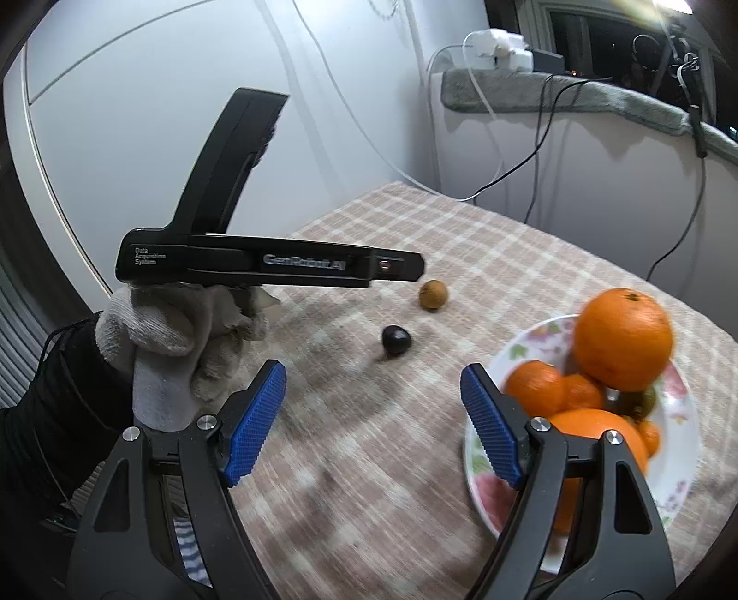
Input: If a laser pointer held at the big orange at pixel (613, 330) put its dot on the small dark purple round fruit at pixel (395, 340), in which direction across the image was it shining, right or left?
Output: left
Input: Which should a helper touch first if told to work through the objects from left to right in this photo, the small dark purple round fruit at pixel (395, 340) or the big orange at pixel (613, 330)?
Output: the small dark purple round fruit
